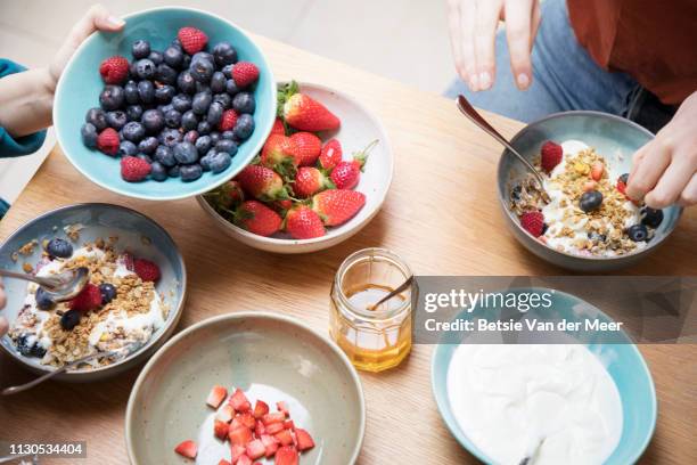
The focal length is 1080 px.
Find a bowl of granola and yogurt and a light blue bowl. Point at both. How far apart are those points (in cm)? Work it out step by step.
Bowl of granola and yogurt: at (580, 192), depth ≈ 88.7 cm
Light blue bowl: at (158, 37), depth ≈ 87.1 cm
Difference in the image plane ≈ 36.6 cm
Depth difference = 88.7 - 87.1 = 1.6 cm
Total distance = √(difference in the image plane² + depth difference²) = √(36.6² + 1.6²) = 36.6 cm
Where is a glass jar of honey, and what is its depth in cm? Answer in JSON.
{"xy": [365, 321], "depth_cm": 80.6}
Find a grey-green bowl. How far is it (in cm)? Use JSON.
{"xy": [607, 145], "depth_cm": 92.5}
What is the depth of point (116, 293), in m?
0.827
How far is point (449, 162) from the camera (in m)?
0.937
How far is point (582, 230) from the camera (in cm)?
87.1
